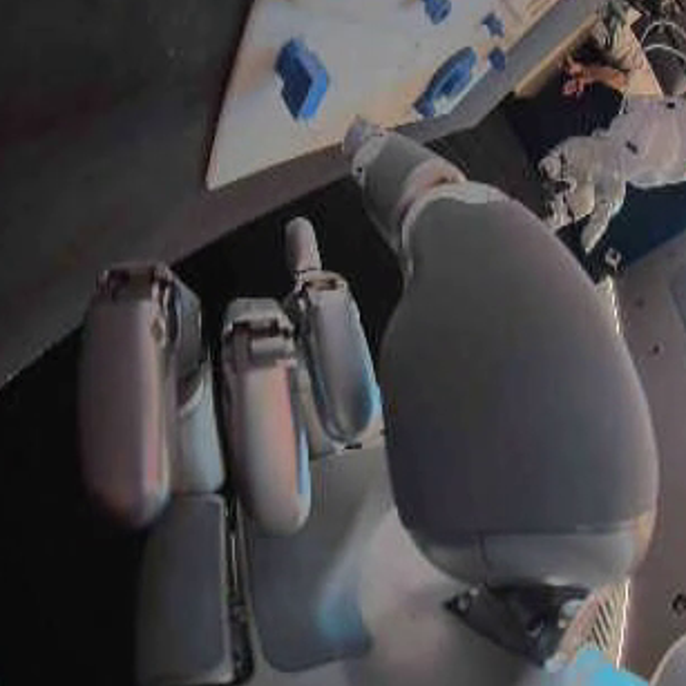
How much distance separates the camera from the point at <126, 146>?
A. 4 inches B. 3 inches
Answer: A.
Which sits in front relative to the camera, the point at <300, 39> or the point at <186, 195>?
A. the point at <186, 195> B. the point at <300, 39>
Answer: B.
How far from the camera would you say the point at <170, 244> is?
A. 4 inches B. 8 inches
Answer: B.
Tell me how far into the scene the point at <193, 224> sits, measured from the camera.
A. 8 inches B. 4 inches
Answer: A.
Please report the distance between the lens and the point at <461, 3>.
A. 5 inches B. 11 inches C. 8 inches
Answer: A.
